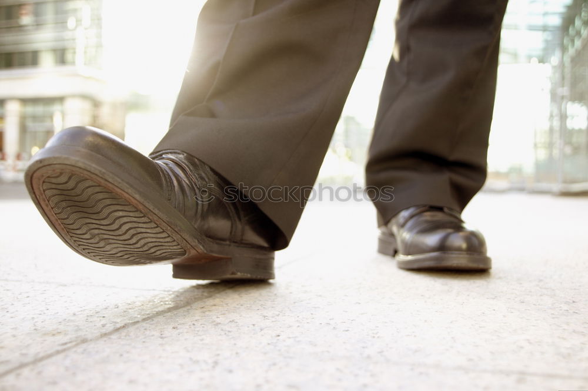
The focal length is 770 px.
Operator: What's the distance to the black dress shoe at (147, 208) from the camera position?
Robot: It's roughly 0.719 m from the lens.
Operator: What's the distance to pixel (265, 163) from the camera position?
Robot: It's roughly 0.861 m from the lens.
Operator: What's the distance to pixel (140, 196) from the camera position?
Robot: It's roughly 0.711 m from the lens.
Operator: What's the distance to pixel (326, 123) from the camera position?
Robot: It's roughly 0.903 m from the lens.
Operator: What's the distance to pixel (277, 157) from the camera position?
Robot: It's roughly 0.868 m from the lens.
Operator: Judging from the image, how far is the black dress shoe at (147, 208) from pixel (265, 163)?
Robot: I'd say 0.183 m.
